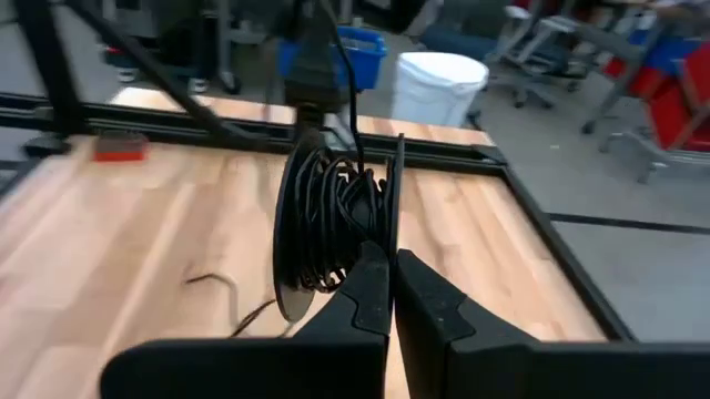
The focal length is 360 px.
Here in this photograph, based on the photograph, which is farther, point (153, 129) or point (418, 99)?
point (418, 99)

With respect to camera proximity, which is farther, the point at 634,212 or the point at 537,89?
the point at 537,89

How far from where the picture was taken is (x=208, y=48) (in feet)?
7.432

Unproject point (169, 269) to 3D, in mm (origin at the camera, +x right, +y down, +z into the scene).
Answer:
(-205, 76, 390)

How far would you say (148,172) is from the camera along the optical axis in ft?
1.663

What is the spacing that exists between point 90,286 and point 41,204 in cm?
15.5

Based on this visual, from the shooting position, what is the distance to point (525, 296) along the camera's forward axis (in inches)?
17.78

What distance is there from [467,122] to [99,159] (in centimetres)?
258.0

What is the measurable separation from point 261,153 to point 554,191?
207.8 centimetres

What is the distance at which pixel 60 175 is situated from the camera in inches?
18.47

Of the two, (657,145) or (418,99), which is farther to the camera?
(657,145)

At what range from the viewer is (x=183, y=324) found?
0.346 meters

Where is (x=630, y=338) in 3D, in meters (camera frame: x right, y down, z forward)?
(0.312, 0.157, 0.404)

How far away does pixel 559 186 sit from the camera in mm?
2225

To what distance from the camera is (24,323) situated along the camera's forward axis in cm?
32.0

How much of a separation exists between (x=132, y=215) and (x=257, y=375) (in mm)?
486

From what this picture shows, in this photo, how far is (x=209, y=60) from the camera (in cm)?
231.1
